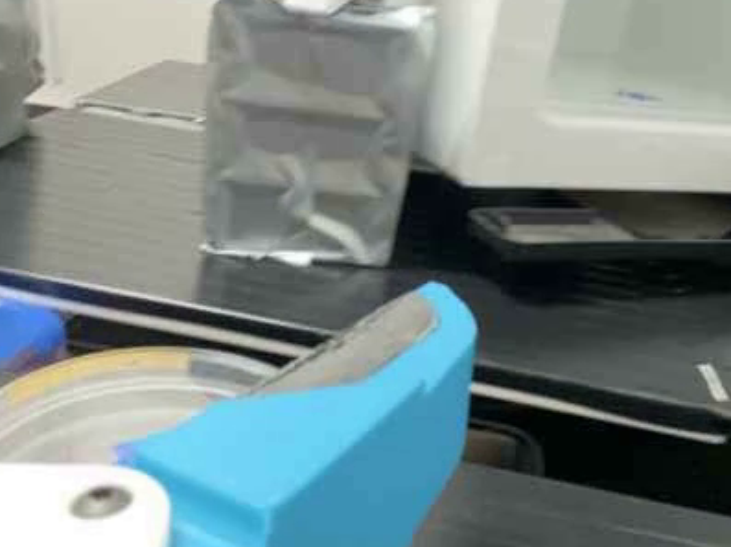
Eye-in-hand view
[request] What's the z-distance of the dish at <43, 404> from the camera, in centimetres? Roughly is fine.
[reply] approx. 22 cm
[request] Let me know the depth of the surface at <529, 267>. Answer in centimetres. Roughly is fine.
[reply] approx. 39 cm
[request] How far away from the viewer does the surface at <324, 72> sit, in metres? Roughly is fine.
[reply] approx. 0.34 m
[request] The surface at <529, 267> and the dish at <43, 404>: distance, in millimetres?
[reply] approx. 246 mm
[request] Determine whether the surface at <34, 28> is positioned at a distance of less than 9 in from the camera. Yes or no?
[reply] no
